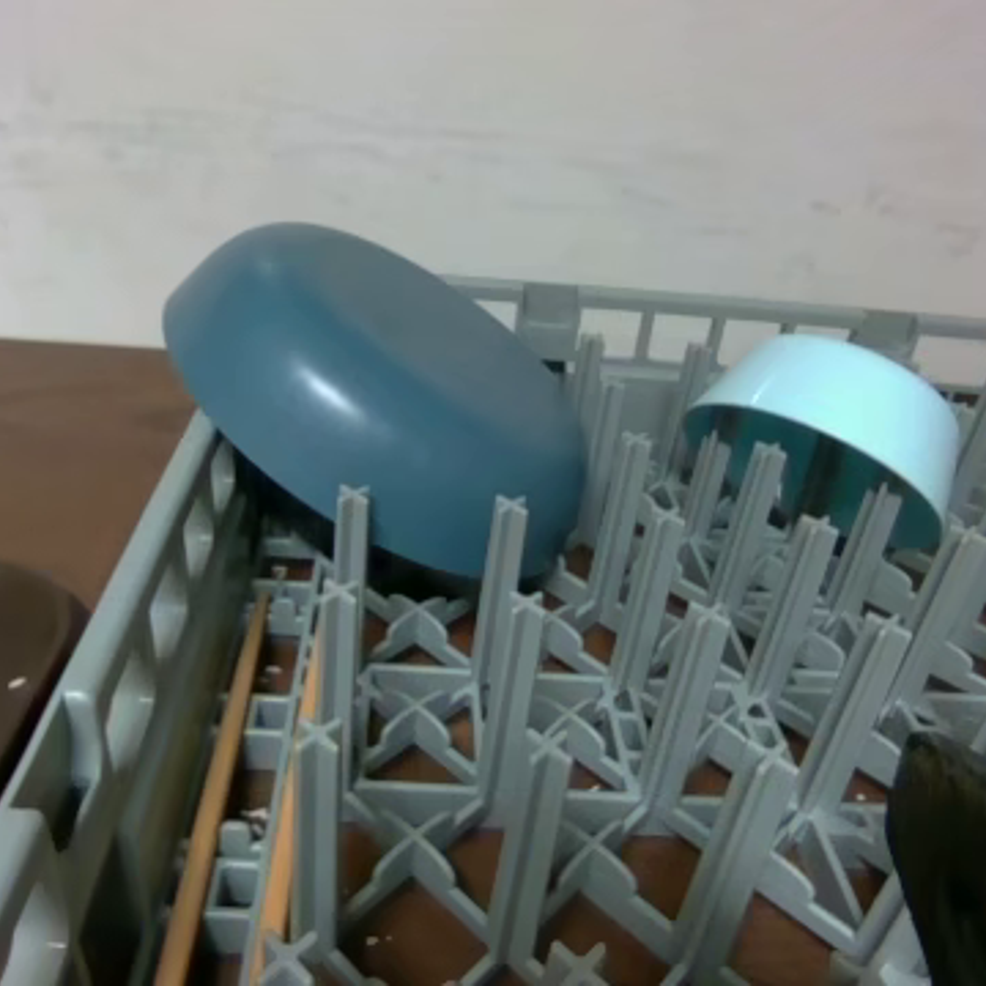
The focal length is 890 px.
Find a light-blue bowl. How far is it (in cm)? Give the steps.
Pixel: (814, 395)
Edge pixels: (712, 386), (951, 474)
Apparent size = √((951 − 712)² + (474 − 386)²) = 255 px
Actual size ≈ 9.8 cm
Distance = focal length × actual size / apparent size = 890 × 9.8 / 255 = 34.2 cm
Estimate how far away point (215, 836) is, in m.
0.26
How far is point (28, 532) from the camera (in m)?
0.41
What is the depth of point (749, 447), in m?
0.42
